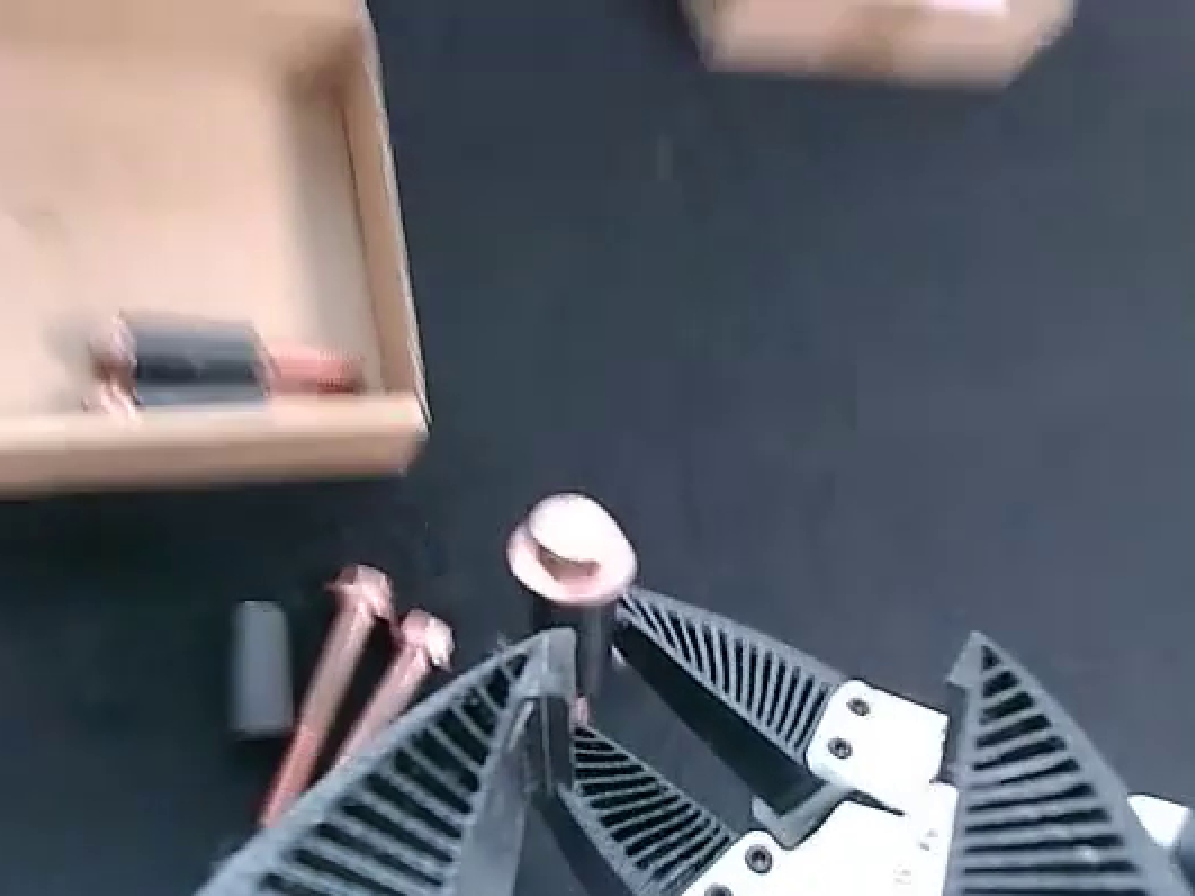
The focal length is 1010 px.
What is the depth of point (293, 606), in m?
0.305
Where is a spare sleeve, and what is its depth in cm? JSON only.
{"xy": [259, 672], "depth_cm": 29.3}
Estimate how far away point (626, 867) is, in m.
0.184
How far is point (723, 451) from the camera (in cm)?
37.6
